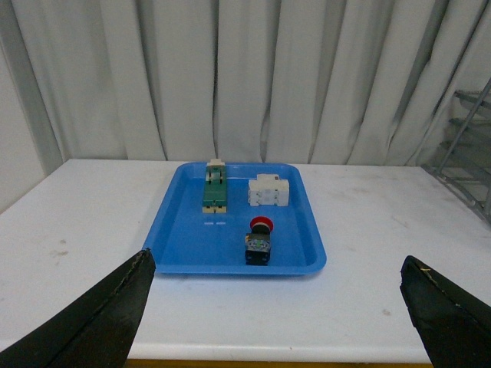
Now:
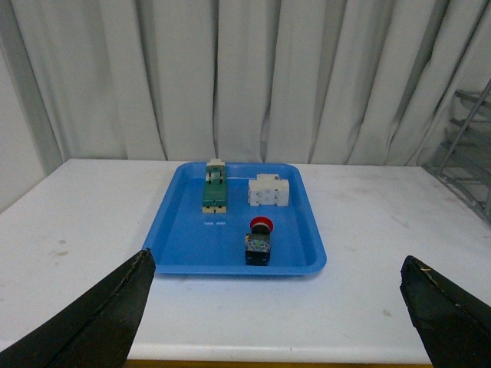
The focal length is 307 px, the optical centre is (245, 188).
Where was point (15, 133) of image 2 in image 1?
[15, 133]
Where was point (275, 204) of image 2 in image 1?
[275, 204]
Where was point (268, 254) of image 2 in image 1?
[268, 253]
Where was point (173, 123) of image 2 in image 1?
[173, 123]
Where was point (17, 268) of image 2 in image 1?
[17, 268]
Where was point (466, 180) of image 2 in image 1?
[465, 180]
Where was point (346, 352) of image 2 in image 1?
[346, 351]
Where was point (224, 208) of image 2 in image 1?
[224, 208]
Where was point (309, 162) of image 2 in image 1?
[309, 162]
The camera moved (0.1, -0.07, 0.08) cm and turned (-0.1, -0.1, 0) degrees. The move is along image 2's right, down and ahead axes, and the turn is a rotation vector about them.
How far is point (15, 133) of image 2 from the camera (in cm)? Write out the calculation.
Match in image 1: (15, 133)
Lens distortion: small
Corrected for the turn = (15, 133) rotated by (0.1, 0.1, 0) degrees = (16, 133)
Shift in x = 16 - 15 = 1 px, too small to triangulate
Depth ≈ 60.2 cm
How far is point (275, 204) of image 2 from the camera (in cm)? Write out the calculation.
Match in image 1: (275, 204)
Lens distortion: small
Corrected for the turn = (275, 204) rotated by (0.1, 0.1, 0) degrees = (276, 203)
Shift in x = 276 - 275 = 1 px, too small to triangulate
Depth ≈ 58.9 cm
